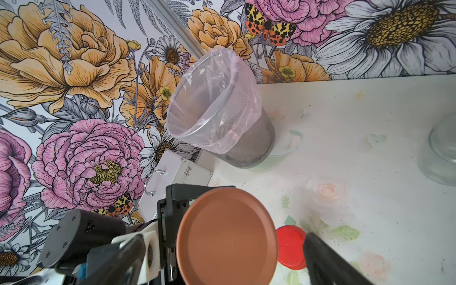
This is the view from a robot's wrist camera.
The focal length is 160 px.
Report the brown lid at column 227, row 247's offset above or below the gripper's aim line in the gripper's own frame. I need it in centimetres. down 3.4
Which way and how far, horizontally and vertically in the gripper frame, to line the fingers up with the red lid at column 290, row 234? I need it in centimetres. right 12.6, down 18.5
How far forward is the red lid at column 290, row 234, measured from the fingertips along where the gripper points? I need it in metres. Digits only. 0.145
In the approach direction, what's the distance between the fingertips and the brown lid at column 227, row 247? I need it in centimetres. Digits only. 1.8
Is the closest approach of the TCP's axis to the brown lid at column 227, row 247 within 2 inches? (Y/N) Y
